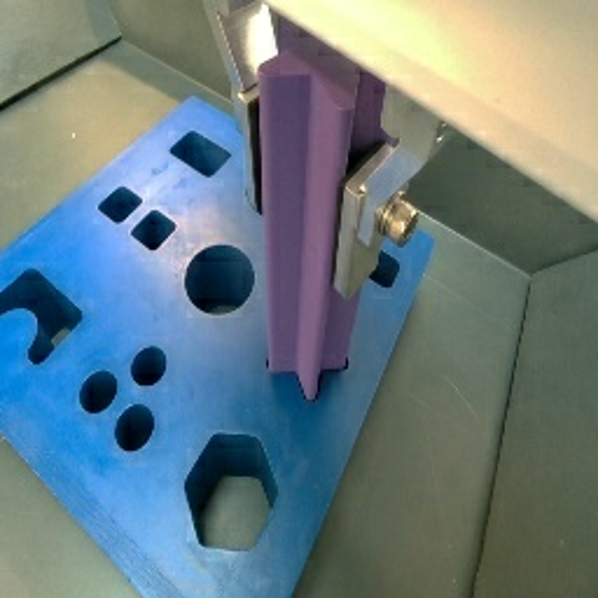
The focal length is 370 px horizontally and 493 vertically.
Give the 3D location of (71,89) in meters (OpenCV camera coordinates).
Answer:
(-0.244, -0.173, 0.399)

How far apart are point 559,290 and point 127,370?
30.8 cm

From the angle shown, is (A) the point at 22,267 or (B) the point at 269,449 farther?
(A) the point at 22,267

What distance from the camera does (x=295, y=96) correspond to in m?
0.111

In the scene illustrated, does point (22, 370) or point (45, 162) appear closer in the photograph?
point (22, 370)

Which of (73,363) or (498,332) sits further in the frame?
(498,332)

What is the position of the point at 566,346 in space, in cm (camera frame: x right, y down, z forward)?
(18.6, 2.5, 24.5)

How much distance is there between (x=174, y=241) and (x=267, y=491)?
0.427 feet

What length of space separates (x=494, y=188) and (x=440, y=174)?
44 millimetres

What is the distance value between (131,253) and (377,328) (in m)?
0.156

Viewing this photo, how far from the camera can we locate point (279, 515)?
0.537 feet

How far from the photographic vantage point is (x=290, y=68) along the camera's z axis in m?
0.108

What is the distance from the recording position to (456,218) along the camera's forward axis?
0.330 metres

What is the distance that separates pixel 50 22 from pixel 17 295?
315 mm

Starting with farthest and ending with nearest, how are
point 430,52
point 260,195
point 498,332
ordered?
1. point 498,332
2. point 260,195
3. point 430,52

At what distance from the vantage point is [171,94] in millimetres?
407

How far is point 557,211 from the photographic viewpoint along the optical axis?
28.7 cm

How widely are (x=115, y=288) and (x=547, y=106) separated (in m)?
0.215

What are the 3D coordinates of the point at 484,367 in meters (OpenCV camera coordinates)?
(0.144, 0.039, 0.271)

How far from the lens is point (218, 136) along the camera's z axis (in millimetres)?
290

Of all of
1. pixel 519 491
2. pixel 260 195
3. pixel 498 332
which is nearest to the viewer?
pixel 260 195

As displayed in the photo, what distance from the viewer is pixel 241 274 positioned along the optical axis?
24.9cm

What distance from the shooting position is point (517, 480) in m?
0.215
